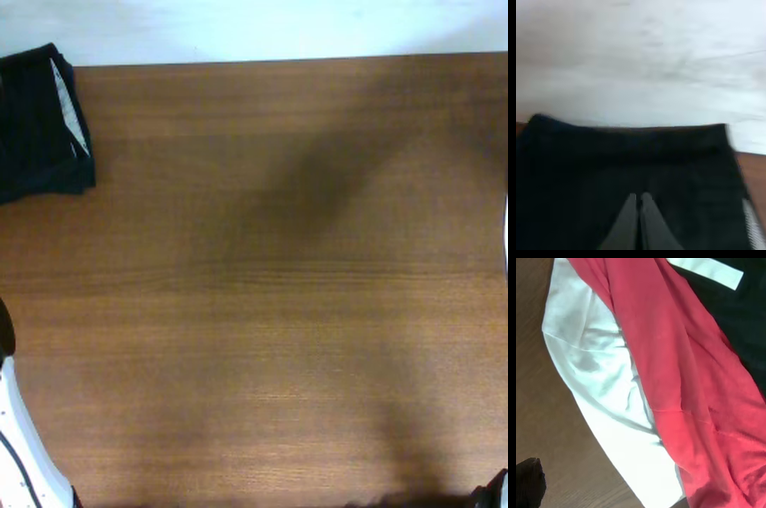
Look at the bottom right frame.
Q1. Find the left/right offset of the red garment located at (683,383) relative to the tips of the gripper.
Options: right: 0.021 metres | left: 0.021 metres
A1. right: 0.021 metres

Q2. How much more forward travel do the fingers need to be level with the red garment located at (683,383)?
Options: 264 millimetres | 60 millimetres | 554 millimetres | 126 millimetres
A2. 126 millimetres

